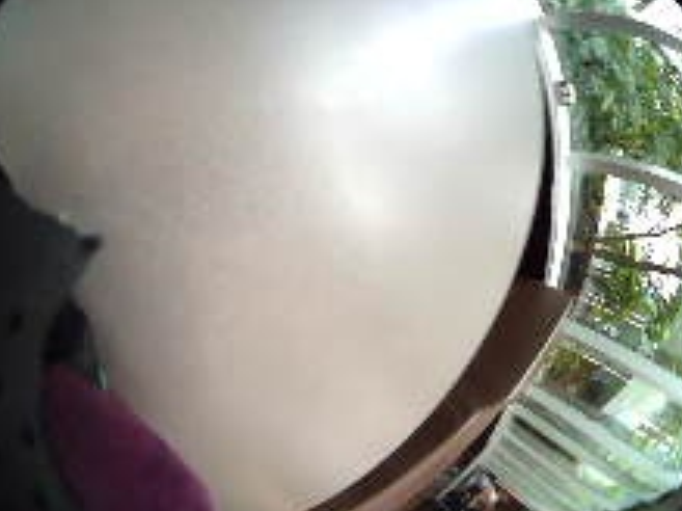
At what distance from the camera does the point at (194, 151) appear, in cm? Roughly is fine. 6 centimeters
Determine the distance from the point at (493, 60) to the point at (210, 300). [cm] Roughly is fine. 21 centimeters
depth from camera for the point at (372, 238)
[cm] Roughly is fine. 10 centimeters
Pick the farther one: the point at (481, 148) or the point at (210, 300). the point at (481, 148)
the depth at the point at (365, 257), in cm? Roughly is fine. 11 centimeters
Would you say the point at (493, 60) lies more than 5 centimeters from where the camera is? yes
